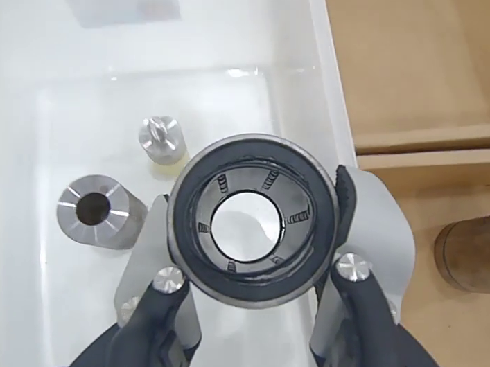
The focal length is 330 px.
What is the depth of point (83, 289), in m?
0.215
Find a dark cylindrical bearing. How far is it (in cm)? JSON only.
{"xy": [253, 230], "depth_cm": 23.2}
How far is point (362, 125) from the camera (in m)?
0.253
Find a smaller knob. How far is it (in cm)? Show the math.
Location: (161, 137)
Edges: (142, 147), (182, 134)
Size in the image = √((182 − 142)² + (147 − 134)²) = 42 px
True size ≈ 2.4 cm
Depth = focal length × true size ÷ size in the image = 330 × 2.4 ÷ 42 = 18.9 cm
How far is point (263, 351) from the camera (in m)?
0.217
